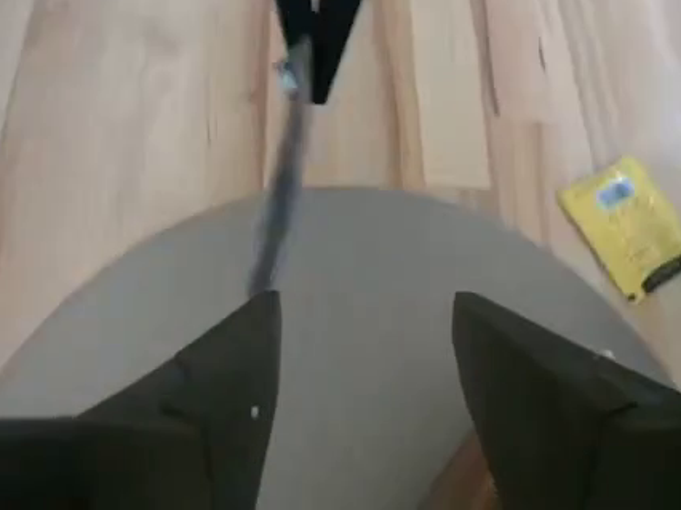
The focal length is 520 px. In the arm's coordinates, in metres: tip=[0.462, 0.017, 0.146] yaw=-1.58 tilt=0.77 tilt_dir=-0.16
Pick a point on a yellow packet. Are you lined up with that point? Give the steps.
Yellow packet: pixel (621, 211)
Where the gripper would land, going straight down: (300, 387)
Gap right in the image ≈ 0.190 m
Gap up in the image ≈ 0.103 m
Image right, in the arm's axes = (cos(yaw), sin(yaw)) = (cos(-1.58), sin(-1.58)) = (-0.009, -1.000)
Image up, in the arm's axes = (-sin(yaw), cos(yaw)) = (1.000, -0.009)
Move = gap right * image right + gap up * image up = 0.190 * (-0.009, -1.000) + 0.103 * (1.000, -0.009) = (0.101, -0.191) m
New position = tip + move = (0.462, 0.017) + (0.101, -0.191) = (0.563, -0.174) m
Distance to move = sqrt(0.101^2 + (-0.191)^2) = 0.216 m
Lined up (within 0.02 m)? 0.216 >= 0.02, so no
